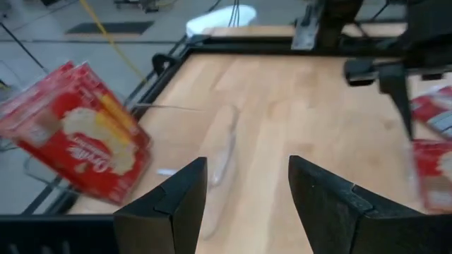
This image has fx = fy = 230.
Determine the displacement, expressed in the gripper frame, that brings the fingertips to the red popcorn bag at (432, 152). Right by 0.275m, then down by 0.082m, then forward by 0.191m
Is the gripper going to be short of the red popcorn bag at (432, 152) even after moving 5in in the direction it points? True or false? True
